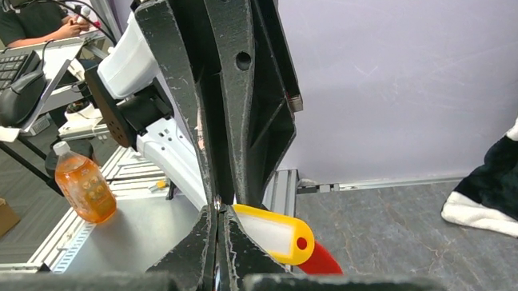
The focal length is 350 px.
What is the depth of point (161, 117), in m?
0.523
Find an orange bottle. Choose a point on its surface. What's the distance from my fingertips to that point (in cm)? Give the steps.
Where the fingertips would meet: pixel (218, 212), depth ~ 15.0 cm
Orange bottle: pixel (81, 181), depth ~ 74.9 cm
Ahead = object depth - fingertip depth = 74.9 - 15.0 = 59.9 cm
Right of the fingertips ~ -30.4 cm
Down from the fingertips ~ 0.2 cm
Distance = sqrt(ahead**2 + right**2 + down**2) = sqrt(59.9**2 + (-30.4)**2 + 0.2**2) = 67.2 cm
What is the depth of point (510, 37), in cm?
55.2
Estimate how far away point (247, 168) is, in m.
0.169
